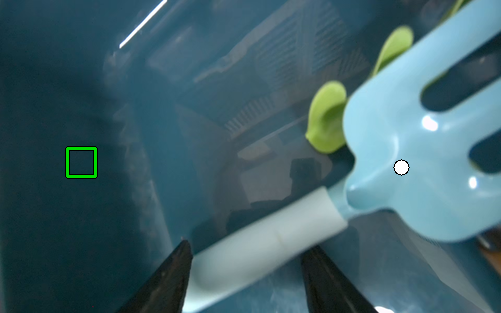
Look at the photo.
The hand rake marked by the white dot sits 80 mm from the gripper's fingertips.
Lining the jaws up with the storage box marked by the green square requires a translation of 113 mm to the left and 31 mm up.
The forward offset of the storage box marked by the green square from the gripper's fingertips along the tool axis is 40 mm.
